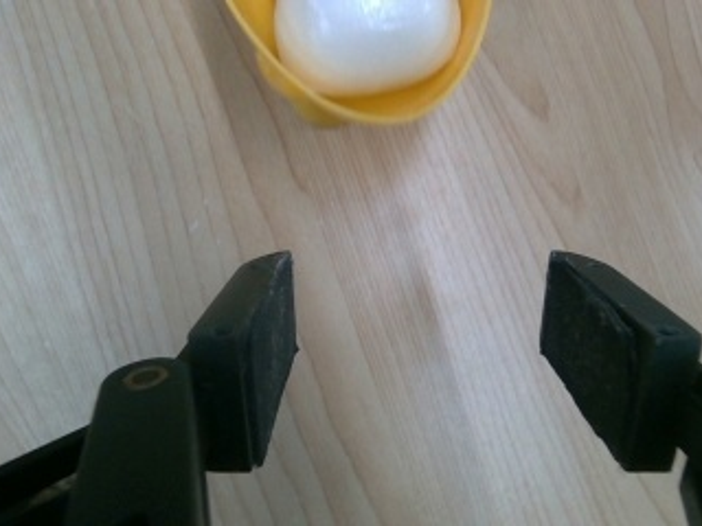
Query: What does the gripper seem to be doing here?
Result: Probably getting ready to grasp something
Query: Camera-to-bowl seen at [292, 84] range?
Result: 12.9 cm
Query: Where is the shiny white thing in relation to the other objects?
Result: The shiny white thing is in the yellow container.
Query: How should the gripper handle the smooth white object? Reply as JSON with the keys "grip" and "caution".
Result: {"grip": "gentle, from opposite sides", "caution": "its shiny surface may be slippery, so lift it slowly"}
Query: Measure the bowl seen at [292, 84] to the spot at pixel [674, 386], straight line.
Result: 11.1 cm
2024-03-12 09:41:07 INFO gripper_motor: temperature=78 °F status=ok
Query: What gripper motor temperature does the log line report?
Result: The log line reports a gripper motor temperature of 78 °F.
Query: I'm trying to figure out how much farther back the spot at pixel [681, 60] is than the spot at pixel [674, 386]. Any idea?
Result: 11.1 cm
